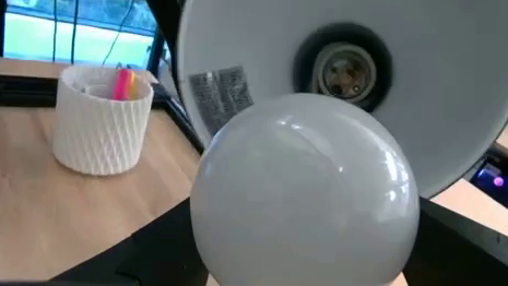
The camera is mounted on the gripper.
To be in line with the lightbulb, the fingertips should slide 0.004 m left.
